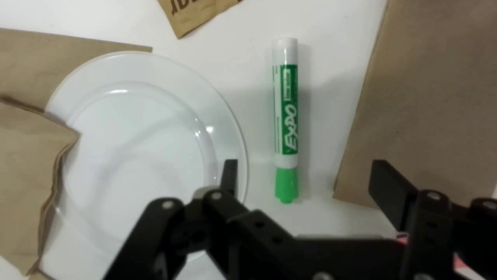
- How long would the marker seen at [285, 116] be if I held it up to a ruler, in centimeters? Roughly is fine. Return JSON.
- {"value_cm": 12}
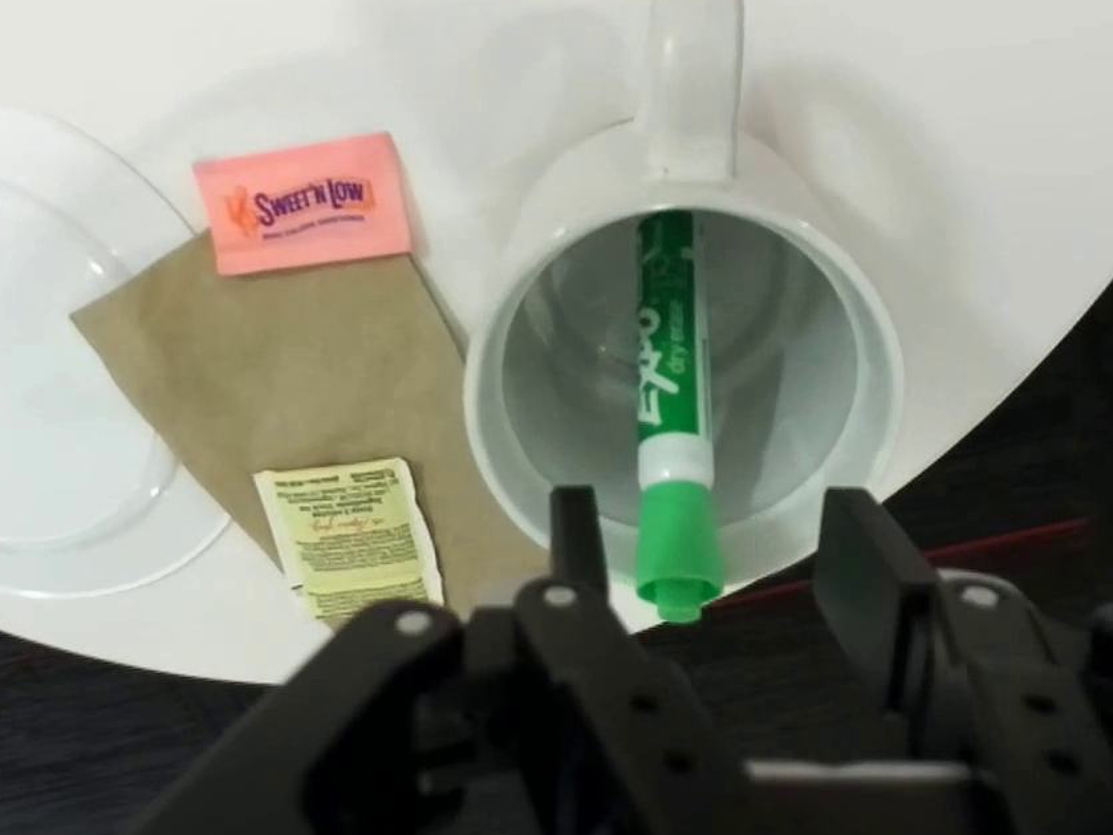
- How long would the pink packet seen at [303, 203] be if I held it up to a ruler, in centimeters? Roughly is fine. Return JSON.
- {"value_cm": 6}
